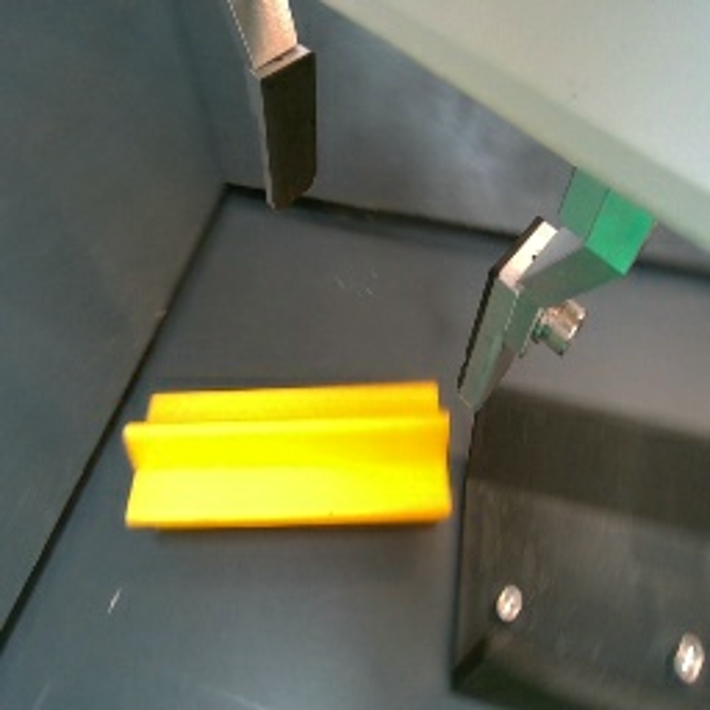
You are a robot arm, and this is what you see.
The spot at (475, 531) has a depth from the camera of 21.9 centimetres.
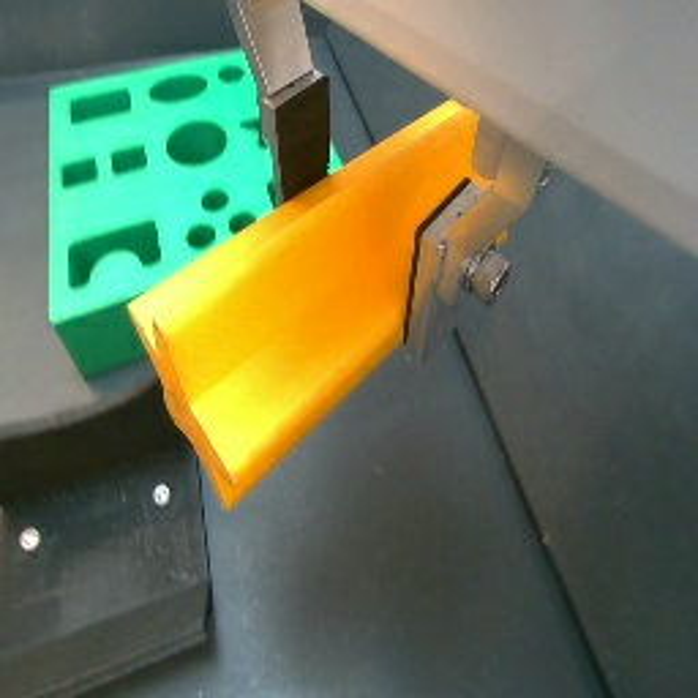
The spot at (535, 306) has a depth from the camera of 29.9 centimetres.
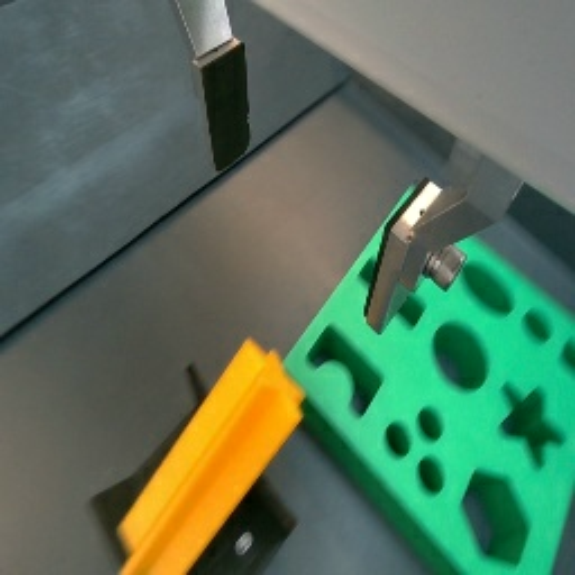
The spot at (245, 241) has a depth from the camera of 42.1 centimetres.
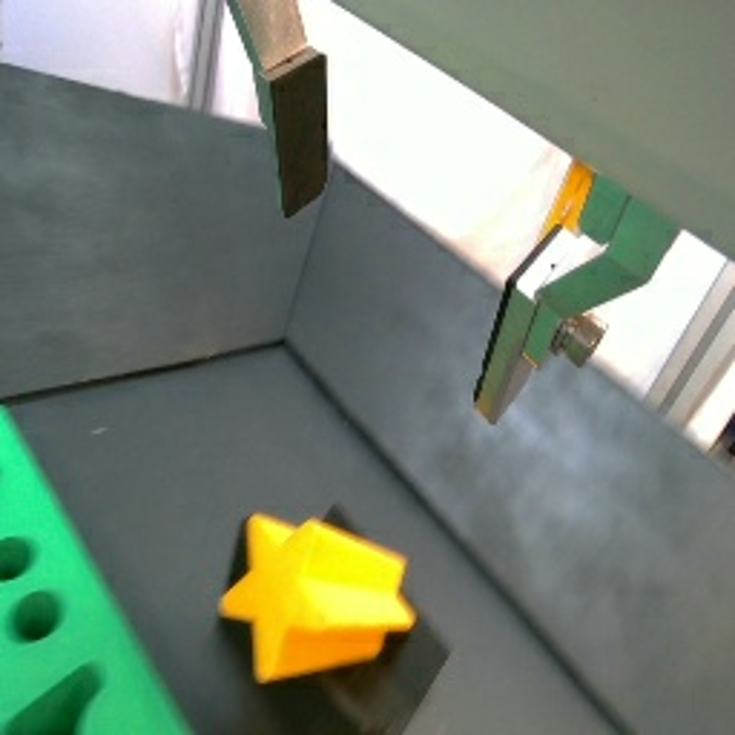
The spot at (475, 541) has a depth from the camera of 43.2 centimetres.
